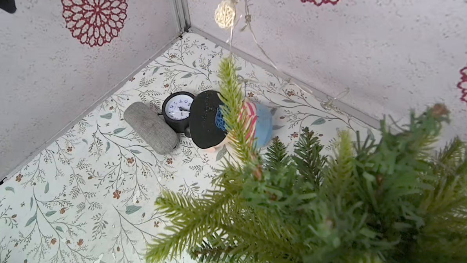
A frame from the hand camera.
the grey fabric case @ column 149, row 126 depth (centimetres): 59.6
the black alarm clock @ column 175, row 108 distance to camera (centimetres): 61.7
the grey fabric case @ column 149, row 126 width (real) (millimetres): 66
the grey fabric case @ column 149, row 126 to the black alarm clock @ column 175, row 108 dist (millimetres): 72
